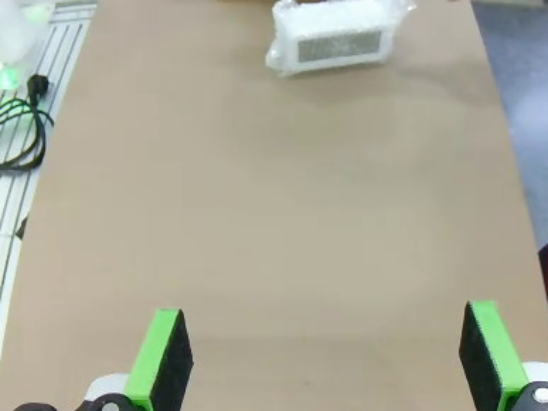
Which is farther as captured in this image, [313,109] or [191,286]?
[313,109]

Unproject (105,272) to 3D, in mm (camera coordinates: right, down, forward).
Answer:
(-187, 76, 551)

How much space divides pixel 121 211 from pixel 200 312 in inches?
6.19

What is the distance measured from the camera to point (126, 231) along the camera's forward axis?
573 mm

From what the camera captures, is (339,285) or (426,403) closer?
(426,403)

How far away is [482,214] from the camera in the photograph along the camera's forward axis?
553 millimetres

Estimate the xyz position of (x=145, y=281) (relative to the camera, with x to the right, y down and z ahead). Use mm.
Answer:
(-139, 82, 544)

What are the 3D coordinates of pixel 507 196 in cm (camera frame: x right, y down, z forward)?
(27.2, -0.8, 56.1)

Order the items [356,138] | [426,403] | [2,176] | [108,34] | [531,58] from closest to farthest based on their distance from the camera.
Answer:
[426,403], [356,138], [108,34], [2,176], [531,58]

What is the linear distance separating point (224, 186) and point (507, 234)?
327mm

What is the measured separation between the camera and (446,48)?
2.223 feet

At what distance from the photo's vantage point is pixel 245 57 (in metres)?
0.689

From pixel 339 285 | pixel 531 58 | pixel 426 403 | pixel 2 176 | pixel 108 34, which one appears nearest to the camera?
pixel 426 403

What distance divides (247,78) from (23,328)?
0.418 m

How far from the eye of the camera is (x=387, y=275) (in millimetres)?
529

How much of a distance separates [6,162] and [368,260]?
0.616 meters

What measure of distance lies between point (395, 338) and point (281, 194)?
0.668 ft

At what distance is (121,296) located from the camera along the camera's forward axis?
1.759 feet

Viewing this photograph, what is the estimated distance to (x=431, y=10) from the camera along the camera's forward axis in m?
0.718

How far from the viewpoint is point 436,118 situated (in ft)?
2.038

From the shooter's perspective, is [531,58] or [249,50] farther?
[531,58]

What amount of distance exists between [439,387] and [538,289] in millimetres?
156

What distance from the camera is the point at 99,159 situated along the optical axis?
2.048ft
